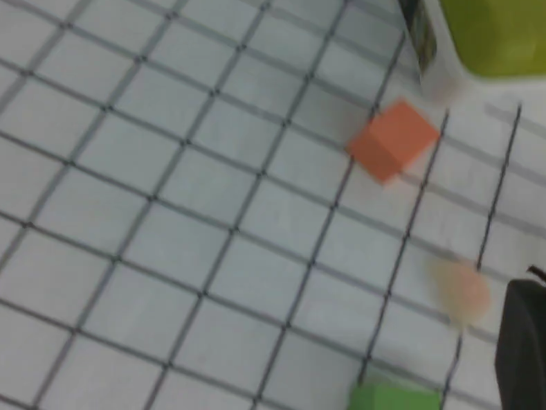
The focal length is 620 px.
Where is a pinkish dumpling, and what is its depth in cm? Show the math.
Position in the image: (461, 291)
Edges: (441, 257), (480, 319)
Size in pixels = sqrt((480 - 441)**2 + (319 - 257)**2) = 73 px
Actual size ~ 4.1 cm
Depth = focal length * actual size / size in pixels = 620 * 4.1 / 73 = 34.8 cm
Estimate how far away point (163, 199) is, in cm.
34.1
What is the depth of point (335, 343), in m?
0.336
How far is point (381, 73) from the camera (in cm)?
41.9
